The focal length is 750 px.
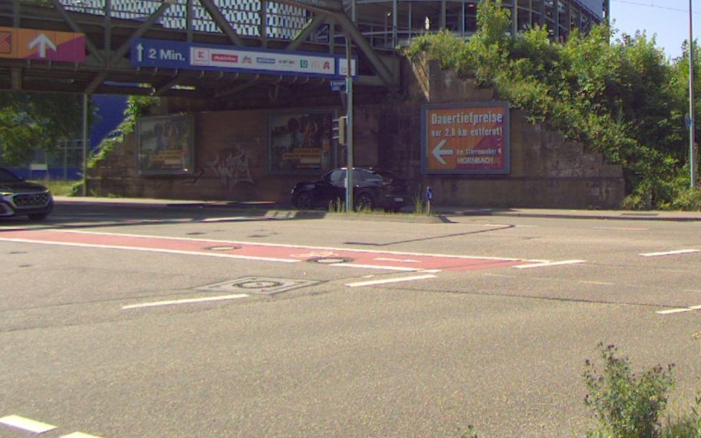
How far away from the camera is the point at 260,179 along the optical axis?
36.3 metres

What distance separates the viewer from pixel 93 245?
55.4 feet

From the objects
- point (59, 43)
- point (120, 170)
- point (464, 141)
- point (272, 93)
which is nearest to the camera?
point (59, 43)

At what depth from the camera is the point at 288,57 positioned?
30.7 m

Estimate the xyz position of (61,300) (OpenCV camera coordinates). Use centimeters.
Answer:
(-363, 97, 1027)

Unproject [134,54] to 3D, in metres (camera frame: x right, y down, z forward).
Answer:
(-7.87, -5.86, 28.55)

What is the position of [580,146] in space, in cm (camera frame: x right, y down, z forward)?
(892, -267, 2803)

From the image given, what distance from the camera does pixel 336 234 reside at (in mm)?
18337

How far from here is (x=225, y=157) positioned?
37329 mm

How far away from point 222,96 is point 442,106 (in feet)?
42.6

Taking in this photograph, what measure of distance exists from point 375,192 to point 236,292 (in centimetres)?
1602

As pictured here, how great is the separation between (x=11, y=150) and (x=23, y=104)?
5424 millimetres

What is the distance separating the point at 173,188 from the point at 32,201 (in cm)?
1553

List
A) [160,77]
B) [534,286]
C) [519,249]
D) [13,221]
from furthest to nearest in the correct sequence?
1. [160,77]
2. [13,221]
3. [519,249]
4. [534,286]

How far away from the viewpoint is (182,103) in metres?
39.7

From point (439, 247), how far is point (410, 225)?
6.05 metres

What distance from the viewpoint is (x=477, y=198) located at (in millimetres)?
30255

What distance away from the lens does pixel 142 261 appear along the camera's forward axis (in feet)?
46.2

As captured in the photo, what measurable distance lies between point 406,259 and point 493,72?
1961 cm

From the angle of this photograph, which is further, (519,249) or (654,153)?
(654,153)

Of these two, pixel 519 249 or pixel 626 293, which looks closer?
pixel 626 293

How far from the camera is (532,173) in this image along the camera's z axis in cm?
2897

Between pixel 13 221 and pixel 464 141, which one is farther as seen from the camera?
pixel 464 141
